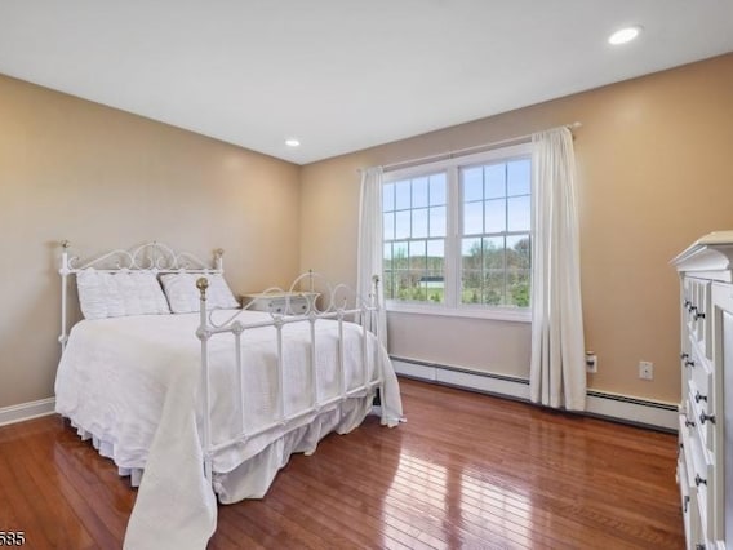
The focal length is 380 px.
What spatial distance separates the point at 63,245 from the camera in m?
2.94

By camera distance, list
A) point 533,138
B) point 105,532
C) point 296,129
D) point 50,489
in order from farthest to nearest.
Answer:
point 296,129
point 533,138
point 50,489
point 105,532

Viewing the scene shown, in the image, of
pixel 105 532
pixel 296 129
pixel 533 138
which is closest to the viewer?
pixel 105 532

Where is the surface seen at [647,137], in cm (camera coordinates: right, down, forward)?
(196, -96, 268)

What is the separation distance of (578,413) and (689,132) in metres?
2.08

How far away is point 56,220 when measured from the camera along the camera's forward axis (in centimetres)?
294

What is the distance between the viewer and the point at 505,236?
336 cm

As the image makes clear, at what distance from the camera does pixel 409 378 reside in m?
3.88

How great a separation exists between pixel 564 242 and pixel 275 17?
2447 millimetres

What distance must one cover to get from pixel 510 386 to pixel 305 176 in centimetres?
338

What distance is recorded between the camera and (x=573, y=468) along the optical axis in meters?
2.14

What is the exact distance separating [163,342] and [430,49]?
2.32 m

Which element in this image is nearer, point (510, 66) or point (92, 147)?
point (510, 66)

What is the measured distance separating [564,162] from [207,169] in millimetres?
3290

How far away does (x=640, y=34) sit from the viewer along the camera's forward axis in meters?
2.23

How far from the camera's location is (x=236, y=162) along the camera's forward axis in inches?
165

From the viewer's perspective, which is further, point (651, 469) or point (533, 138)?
point (533, 138)

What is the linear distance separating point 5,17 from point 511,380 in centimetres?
410

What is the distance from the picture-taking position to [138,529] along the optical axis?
148 cm

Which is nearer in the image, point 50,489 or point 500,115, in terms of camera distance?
point 50,489

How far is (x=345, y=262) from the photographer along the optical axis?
446cm

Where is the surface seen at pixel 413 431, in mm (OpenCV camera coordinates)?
(324, 1075, 2635)

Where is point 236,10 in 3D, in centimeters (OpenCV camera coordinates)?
(-68, -139, 203)
